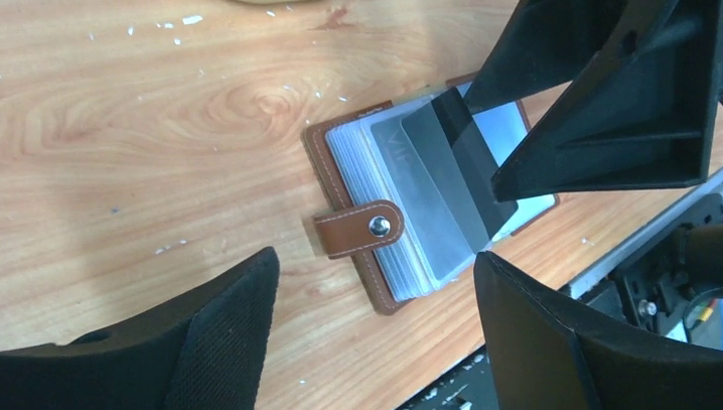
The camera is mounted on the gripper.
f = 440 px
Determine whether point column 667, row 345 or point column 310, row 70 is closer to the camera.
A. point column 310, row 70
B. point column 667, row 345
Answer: B.
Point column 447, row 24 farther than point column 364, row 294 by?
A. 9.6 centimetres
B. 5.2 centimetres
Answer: B.
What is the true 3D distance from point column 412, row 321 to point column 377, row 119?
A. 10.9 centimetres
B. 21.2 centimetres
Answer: A.
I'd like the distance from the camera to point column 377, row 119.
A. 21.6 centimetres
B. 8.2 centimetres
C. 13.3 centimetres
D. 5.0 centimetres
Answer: A.
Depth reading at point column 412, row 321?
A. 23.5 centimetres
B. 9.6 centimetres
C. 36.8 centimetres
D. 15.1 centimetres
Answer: A.
